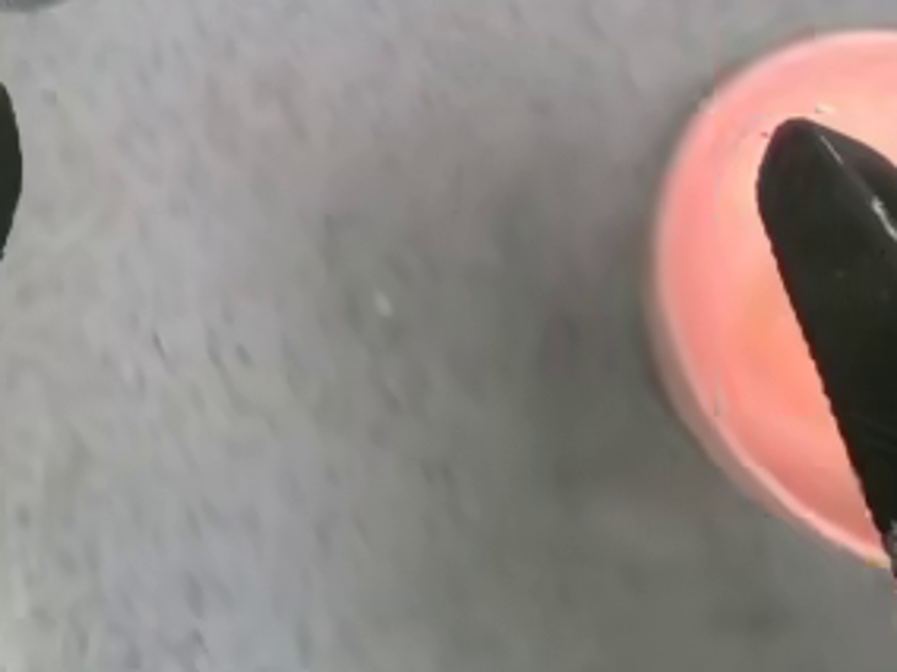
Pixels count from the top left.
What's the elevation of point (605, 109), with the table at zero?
0 mm
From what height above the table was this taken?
325 mm
